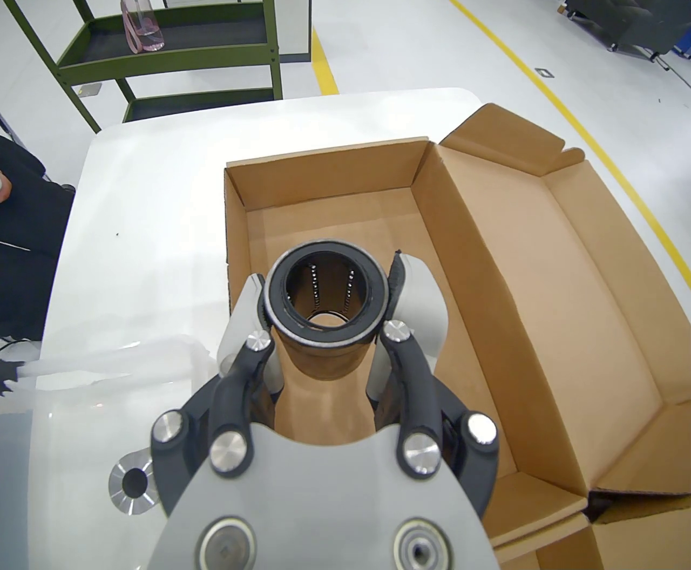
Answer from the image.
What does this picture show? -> A robotic gripper is holding a hollow metal cylinder with a dark rim above an open cardboard box on a white table.
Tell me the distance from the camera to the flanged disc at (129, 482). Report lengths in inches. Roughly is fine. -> 6 inches.
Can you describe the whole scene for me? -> A grey and black gripper holds a round, hollow part over an open brown cardboard box on a white table, with a small metal ring lying nearby. Behind the table stands a green shelf unit with a clear pinkish bottle on it, and the pale floor is marked with yellow lines. Someone in dark clothing is partly visible at the left edge.
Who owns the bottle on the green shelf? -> The photo can't tell me that.
